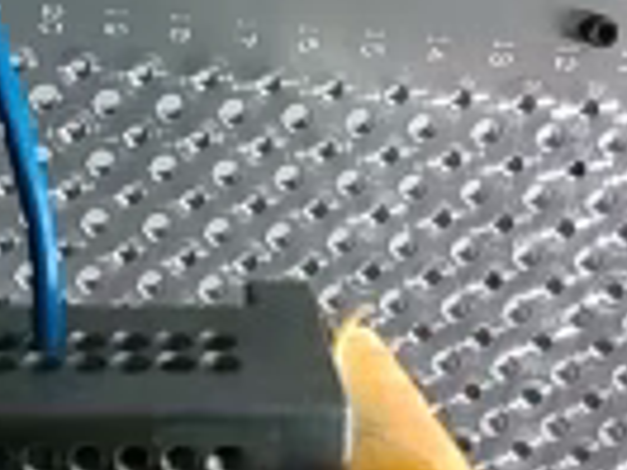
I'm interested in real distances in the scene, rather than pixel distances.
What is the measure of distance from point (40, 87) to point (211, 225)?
72 millimetres

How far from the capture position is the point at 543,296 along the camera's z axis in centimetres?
48.9

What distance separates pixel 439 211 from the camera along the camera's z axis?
47.4 centimetres

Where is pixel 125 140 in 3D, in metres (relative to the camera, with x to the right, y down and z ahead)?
(-0.058, -0.030, 0.446)

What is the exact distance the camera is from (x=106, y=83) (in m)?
0.44

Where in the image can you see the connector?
[97,420]

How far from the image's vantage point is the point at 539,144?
0.47 meters

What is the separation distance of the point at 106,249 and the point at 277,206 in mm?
57

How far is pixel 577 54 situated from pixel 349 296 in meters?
0.10

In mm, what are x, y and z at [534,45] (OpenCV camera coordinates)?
(67, -59, 458)

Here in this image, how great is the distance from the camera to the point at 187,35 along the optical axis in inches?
17.23

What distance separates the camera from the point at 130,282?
0.46m

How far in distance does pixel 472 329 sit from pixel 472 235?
0.111 feet

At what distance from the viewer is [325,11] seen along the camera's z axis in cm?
44.2

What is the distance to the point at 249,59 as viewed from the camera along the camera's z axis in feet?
1.46
